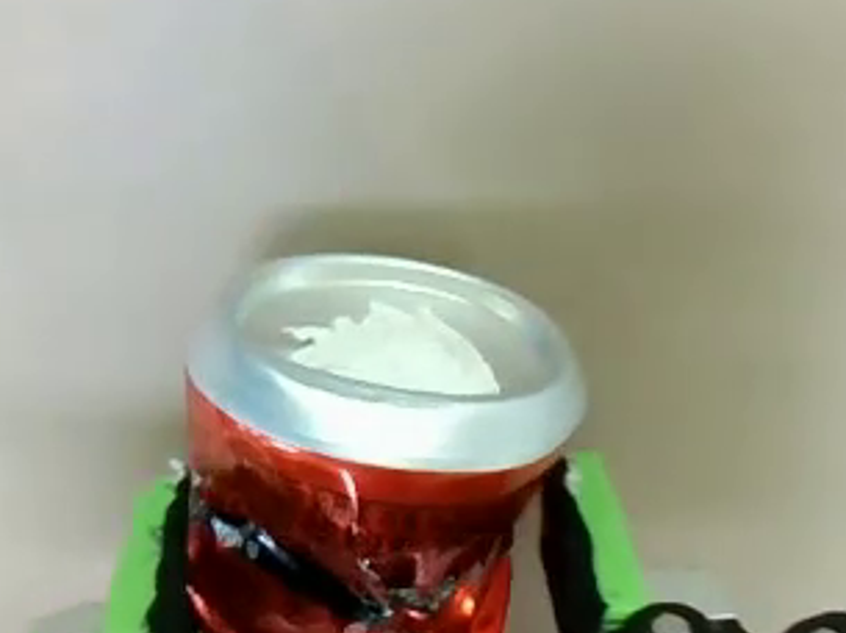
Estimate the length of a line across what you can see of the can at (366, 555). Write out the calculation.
Actual size ≈ 4.1 cm
Endpoints: (190, 555), (506, 555)
Apparent size = 506 - 190 = 316 px
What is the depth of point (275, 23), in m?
0.136
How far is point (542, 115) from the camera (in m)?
0.140
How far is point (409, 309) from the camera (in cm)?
12.9
